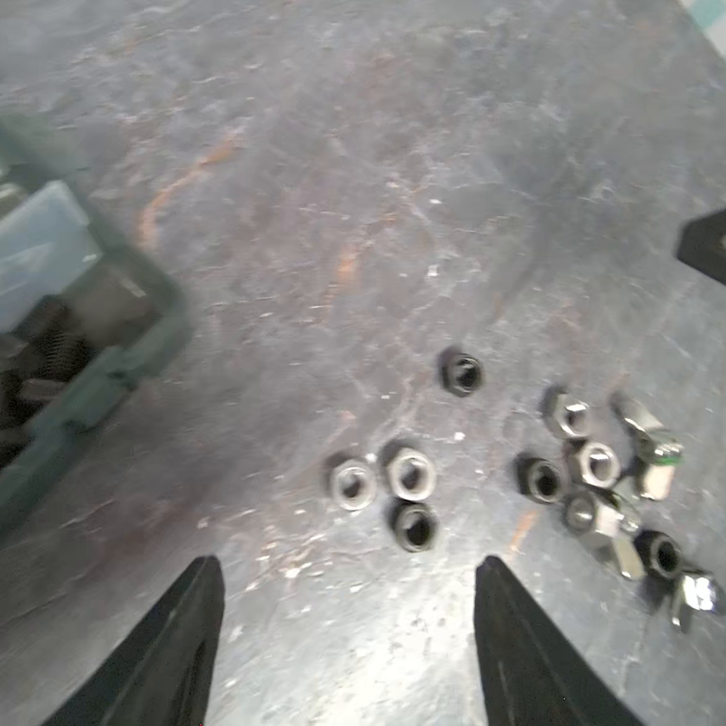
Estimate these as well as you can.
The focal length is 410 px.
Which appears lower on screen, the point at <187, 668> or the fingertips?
the point at <187, 668>
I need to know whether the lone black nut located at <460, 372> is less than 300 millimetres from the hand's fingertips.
yes
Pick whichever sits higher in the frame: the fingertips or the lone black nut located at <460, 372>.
the lone black nut located at <460, 372>
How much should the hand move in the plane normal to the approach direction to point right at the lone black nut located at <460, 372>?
right by 69 millimetres; down by 29 millimetres
